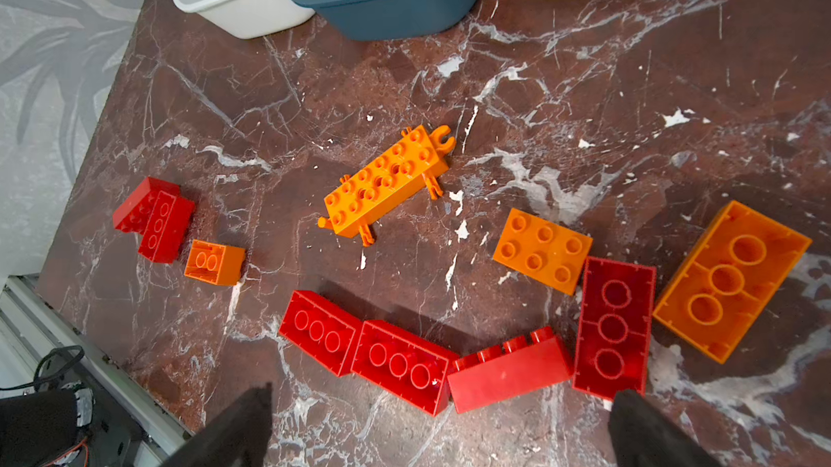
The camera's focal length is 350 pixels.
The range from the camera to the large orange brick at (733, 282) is 0.16 m.
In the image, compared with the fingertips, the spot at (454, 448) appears lower.
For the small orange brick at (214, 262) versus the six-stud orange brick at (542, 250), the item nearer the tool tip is the six-stud orange brick.
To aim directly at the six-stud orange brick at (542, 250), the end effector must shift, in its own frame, down.
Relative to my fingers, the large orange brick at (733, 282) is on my right.
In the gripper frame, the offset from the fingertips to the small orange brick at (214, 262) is 0.19 m to the left, 0.09 m down and 0.20 m forward.
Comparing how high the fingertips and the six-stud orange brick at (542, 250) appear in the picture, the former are lower.
